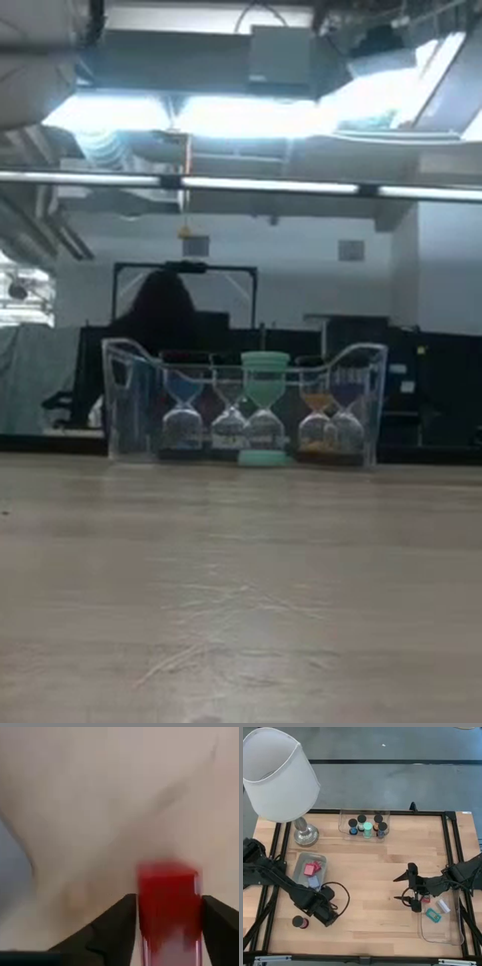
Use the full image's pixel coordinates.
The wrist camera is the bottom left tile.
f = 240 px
What's the depth of the red block near (168, 915) in this frame? Report lengths in mm. No need to be exact. Just the number.

98

